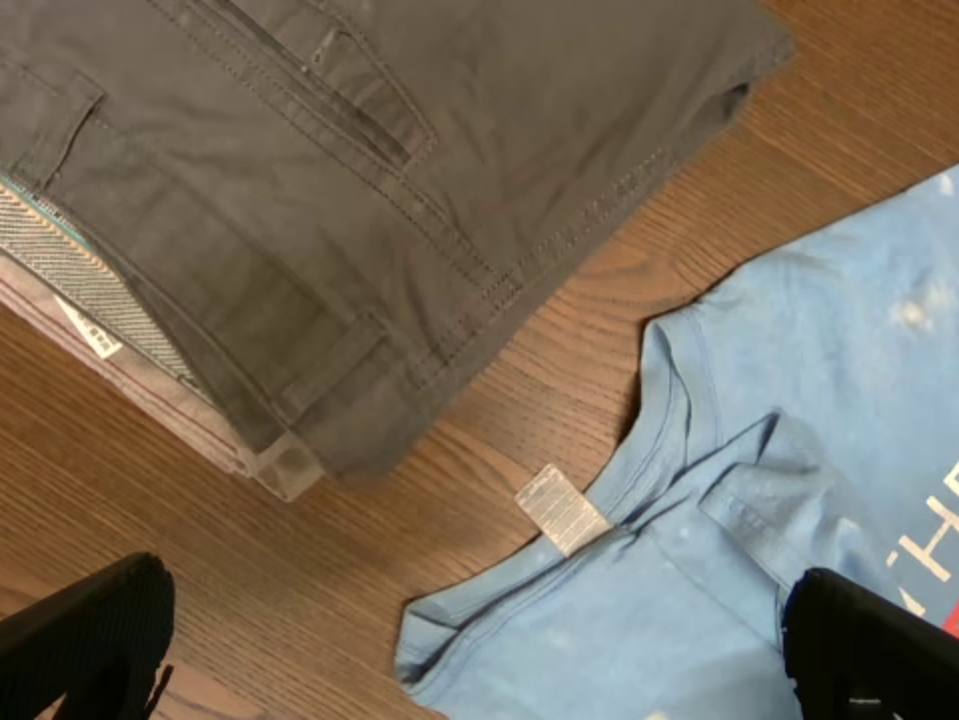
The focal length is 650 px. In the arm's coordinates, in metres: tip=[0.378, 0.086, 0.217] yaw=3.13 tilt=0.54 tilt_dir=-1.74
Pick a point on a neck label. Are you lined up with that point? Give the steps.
Neck label: pixel (558, 507)
Where the gripper would land: (438, 463)
Gap right in the image: about 0.059 m
Gap up in the image: about -0.021 m
Image right, in the arm's axes = (cos(yaw), sin(yaw)) = (cos(3.13), sin(3.13)) = (-1.000, 0.012)
Image up, in the arm's axes = (-sin(yaw), cos(yaw)) = (-0.012, -1.000)
Move = gap right * image right + gap up * image up = 0.059 * (-1.000, 0.012) + (-0.021) * (-0.012, -1.000) = (-0.059, 0.022) m
New position = tip + move = (0.378, 0.086) + (-0.059, 0.022) = (0.319, 0.108) m
Length of the move = sqrt((-0.059)^2 + 0.022^2) = 0.063 m
Lined up (within 0.02 m)? 0.063 >= 0.02, so no
